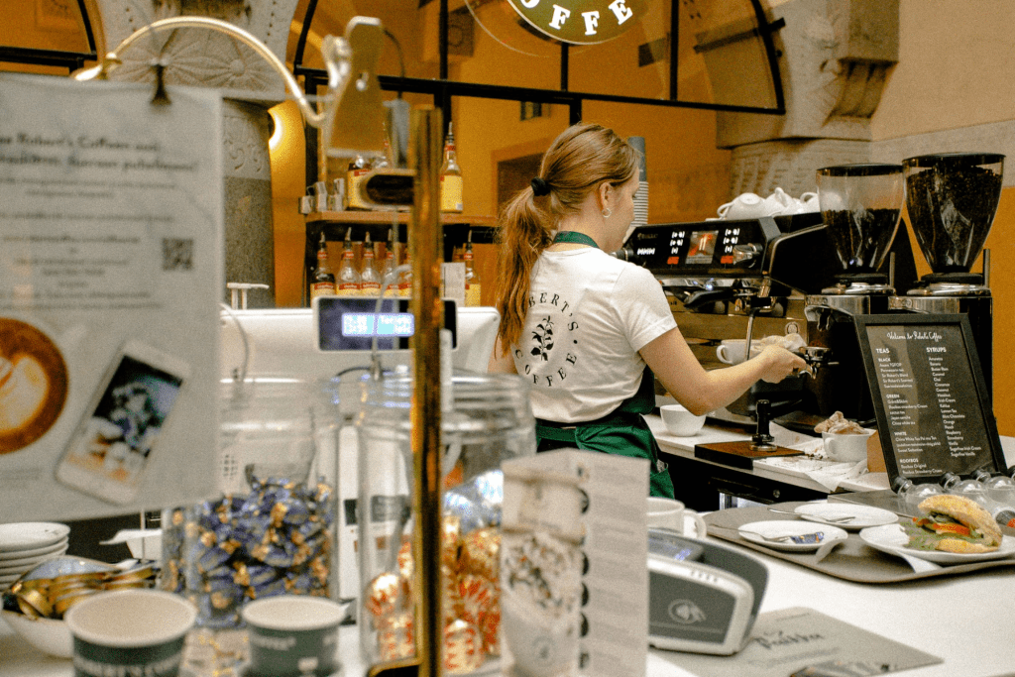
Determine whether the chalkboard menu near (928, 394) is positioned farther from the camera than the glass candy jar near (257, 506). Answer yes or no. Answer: yes
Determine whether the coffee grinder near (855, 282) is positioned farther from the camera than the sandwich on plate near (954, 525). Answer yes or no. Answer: yes
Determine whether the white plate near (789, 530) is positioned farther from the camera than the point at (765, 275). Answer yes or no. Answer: no
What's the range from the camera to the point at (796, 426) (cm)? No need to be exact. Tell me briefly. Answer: The point at (796, 426) appears at a camera distance of 333 cm.
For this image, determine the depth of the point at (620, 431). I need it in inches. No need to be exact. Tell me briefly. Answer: The distance from the camera to the point at (620, 431) is 106 in.
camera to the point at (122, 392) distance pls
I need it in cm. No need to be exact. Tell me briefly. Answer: Along the camera's viewing axis, the point at (122, 392) is 127 cm out.
